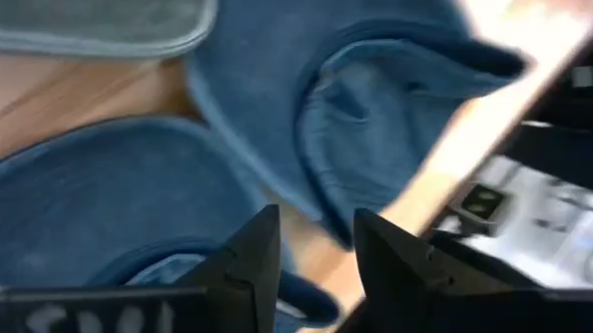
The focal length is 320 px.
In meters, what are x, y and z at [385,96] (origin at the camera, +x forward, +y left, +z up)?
(0.250, -0.069, 0.054)

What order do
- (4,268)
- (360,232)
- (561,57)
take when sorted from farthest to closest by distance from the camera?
(561,57) > (4,268) > (360,232)

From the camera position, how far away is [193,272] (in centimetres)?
6.3

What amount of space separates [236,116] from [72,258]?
4.85 inches

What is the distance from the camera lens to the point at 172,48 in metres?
0.140

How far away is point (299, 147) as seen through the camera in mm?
213

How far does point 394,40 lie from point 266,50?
89 mm

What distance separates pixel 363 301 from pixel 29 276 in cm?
28.8

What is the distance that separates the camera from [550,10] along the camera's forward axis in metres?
0.347

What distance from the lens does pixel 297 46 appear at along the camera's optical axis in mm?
207

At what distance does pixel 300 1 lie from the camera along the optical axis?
0.656ft

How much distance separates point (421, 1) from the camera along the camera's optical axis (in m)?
0.198

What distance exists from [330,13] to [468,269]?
0.184 metres

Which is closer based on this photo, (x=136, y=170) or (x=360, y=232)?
(x=360, y=232)

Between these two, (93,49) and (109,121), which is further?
(109,121)

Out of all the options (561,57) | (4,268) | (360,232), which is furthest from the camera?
(561,57)

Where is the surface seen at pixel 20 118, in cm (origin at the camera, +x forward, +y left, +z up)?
(15.4, 13.4, 2.4)

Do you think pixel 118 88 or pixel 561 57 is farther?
pixel 561 57

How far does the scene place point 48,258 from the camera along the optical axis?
0.172m

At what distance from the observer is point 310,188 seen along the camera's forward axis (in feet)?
0.684

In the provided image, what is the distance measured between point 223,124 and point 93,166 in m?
0.077

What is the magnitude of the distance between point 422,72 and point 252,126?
0.459 feet

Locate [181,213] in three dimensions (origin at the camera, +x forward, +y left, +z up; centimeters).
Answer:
(20.6, 7.4, -3.0)
